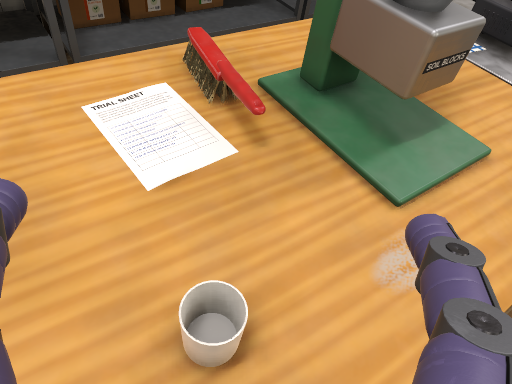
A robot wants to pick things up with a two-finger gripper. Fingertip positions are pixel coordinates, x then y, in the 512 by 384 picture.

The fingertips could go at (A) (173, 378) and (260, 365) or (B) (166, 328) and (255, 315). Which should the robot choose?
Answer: B

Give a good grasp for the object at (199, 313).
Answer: [[168, 333], [253, 339]]

